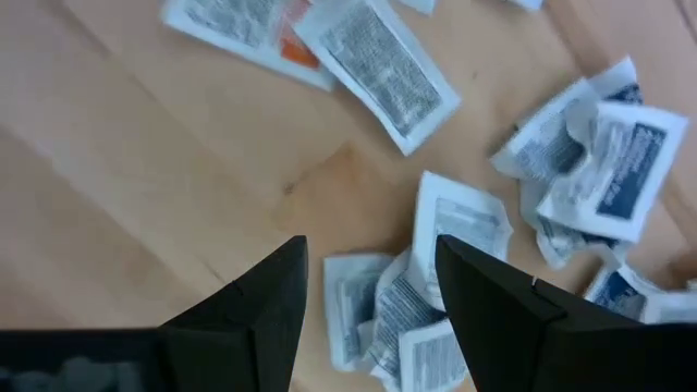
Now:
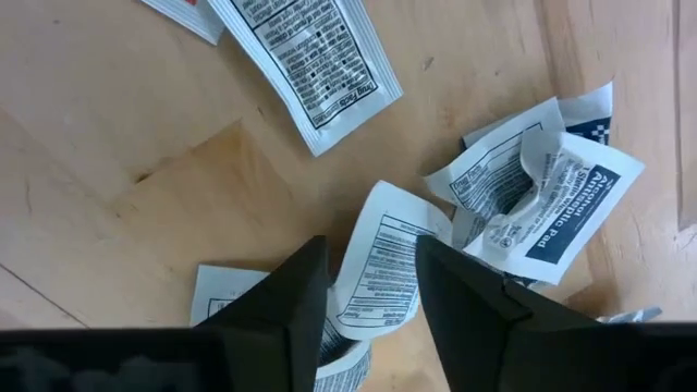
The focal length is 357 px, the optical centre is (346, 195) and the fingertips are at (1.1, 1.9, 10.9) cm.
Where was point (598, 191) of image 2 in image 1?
[648, 146]
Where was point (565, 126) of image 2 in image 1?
[600, 97]
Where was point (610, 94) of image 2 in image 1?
[631, 65]
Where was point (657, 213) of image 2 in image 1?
out of view
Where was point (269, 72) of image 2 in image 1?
[367, 103]
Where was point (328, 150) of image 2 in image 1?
[414, 151]
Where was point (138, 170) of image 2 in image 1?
[286, 182]
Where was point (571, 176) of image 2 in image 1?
[616, 136]
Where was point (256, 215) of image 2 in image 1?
[368, 209]
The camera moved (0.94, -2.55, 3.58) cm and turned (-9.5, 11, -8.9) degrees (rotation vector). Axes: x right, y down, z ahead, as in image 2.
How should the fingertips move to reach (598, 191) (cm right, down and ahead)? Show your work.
In image 1: (648, 146)
Lens distortion: small
Without the rotation = (648, 146) rotated by (9.5, -11, 8.9) degrees = (559, 133)
Disparity in y = 133 - 191 = -58 px
Pixels from centre = 133 - 195 = -62 px
Depth = (focal length * move down - pixels from centre * move ahead) / disparity = (357 * (-2.55) - (-62) * 3.58) / (-58) = (-910.35 - (-221.96)) / (-58) = -688.39 / (-58) = 11.9 cm
Right of the camera = (x - centre x) * depth / focal length = (598 - 346) * 11.9 / 357 = 8.4 cm
Down from the camera = (y - centre y) * depth / focal length = (191 - 195) * 11.9 / 357 = -0.1 cm
From the fingertips = (right, down, depth) - fingertips = (8.4, -0.1, 11.9) - (1.1, 1.9, 10.9) = (7.3, -2.0, 1.0) cm
Between the fingers? no
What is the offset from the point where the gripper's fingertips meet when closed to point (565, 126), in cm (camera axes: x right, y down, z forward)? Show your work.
In image 1: (600, 97)
Lens distortion: small
Without the rotation = (600, 97) rotated by (9.5, -11, 8.9) degrees = (533, 79)
Disparity in y = 79 - 126 = -47 px
Pixels from centre = 79 - 195 = -116 px
Depth = (focal length * move down - pixels from centre * move ahead) / disparity = (357 * (-2.55) - (-116) * 3.58) / (-47) = (-910.35 - (-415.28)) / (-47) = -495.07 / (-47) = 10.5 cm
Right of the camera = (x - centre x) * depth / focal length = (565 - 346) * 10.5 / 357 = 6.4 cm
Down from the camera = (y - centre y) * depth / focal length = (126 - 195) * 10.5 / 357 = -2.0 cm
From the fingertips = (right, down, depth) - fingertips = (6.4, -2.0, 10.5) - (1.1, 1.9, 10.9) = (5.3, -3.9, -0.4) cm
Between the fingers? no
